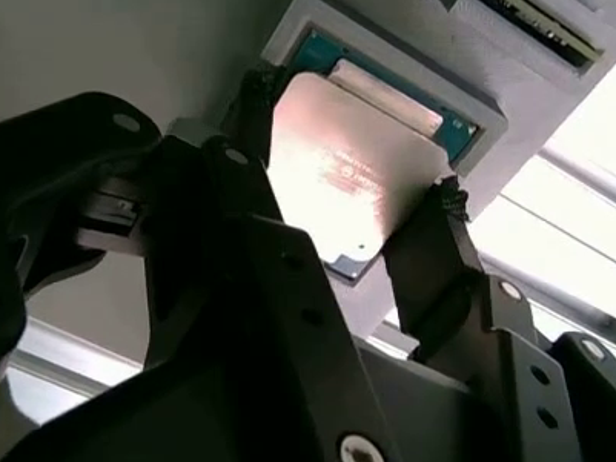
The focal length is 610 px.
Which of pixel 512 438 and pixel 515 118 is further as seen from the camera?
pixel 515 118

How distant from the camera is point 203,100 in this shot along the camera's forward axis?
6.01 inches

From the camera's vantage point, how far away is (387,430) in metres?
0.069

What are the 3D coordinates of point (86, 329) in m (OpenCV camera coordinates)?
(-0.072, 0.032, 0.199)

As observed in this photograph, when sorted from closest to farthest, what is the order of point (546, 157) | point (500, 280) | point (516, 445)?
point (516, 445) < point (500, 280) < point (546, 157)

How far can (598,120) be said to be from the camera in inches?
6.32

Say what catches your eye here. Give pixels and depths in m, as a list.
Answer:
- cpu (347,171): 0.144 m

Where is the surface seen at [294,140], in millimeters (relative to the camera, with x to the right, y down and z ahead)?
(-3, -21, 140)

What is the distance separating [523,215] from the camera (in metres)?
0.179

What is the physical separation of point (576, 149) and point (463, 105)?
46 millimetres

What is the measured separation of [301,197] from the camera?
0.487 ft

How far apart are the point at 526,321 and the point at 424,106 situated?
2.12 inches

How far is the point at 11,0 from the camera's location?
0.140m

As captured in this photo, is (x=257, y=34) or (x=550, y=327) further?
(x=550, y=327)

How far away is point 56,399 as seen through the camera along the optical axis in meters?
0.227

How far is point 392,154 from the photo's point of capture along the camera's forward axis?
0.466 ft

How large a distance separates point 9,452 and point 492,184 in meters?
0.135
